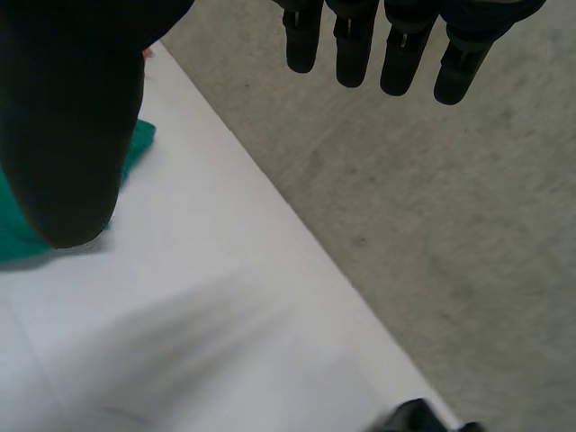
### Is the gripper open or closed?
It looks open.

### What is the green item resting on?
The green item is resting on a white surface.

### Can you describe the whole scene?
A dark gripper reaches in from the top and left over a white tabletop with a green, cloth-like item on it. Beyond the table's edge is a plain grey-brown floor, and a small dark object shows at the bottom of the view.

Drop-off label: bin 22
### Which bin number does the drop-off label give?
The drop-off label gives bin 22.

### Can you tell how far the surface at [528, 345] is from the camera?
578 mm

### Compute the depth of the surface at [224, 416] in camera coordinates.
328 mm

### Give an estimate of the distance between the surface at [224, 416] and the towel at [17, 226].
252 mm

